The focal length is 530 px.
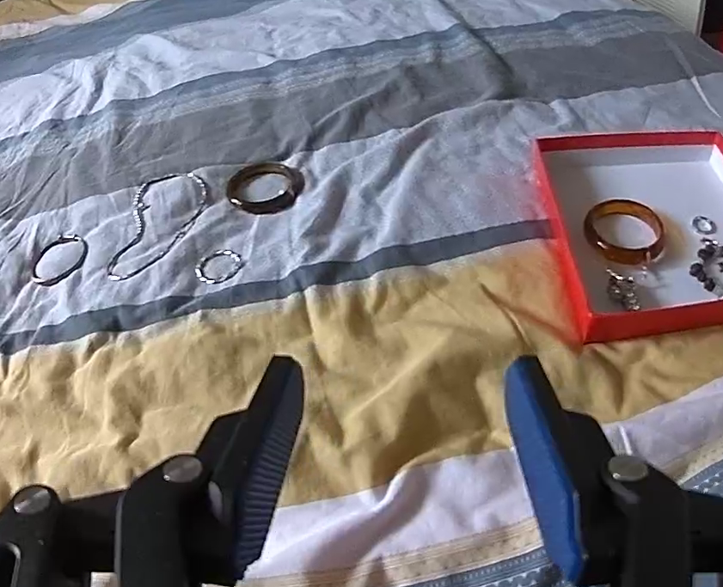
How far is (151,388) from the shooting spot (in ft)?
1.22

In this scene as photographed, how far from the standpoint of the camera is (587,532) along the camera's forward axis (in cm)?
6.9

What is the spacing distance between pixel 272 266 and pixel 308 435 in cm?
17.1

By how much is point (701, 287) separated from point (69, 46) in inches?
50.94

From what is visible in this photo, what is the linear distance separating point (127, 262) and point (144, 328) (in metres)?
0.09

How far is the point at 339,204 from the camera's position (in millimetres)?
490

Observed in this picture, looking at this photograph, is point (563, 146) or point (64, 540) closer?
point (64, 540)

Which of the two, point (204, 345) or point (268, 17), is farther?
point (268, 17)

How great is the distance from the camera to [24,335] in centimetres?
41.7

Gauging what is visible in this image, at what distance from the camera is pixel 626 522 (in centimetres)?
6.9

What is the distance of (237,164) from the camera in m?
0.56

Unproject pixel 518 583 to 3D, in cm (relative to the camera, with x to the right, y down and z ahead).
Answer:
(8.2, 16.3, 25.1)

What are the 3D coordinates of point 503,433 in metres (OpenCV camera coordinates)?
(0.090, 0.093, 0.327)

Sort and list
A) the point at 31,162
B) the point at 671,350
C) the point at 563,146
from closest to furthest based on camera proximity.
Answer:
the point at 671,350 → the point at 563,146 → the point at 31,162

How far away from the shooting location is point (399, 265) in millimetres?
427

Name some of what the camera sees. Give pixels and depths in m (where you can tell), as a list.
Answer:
- striped duvet (327, 82): 0.656 m
- dark brown bangle (265, 186)
- small silver bracelet (222, 266)
- small ring (703, 223)
- silver chain (156, 236)
- amber bangle (626, 234)

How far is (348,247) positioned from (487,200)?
0.13m

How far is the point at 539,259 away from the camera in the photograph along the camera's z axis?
413 millimetres
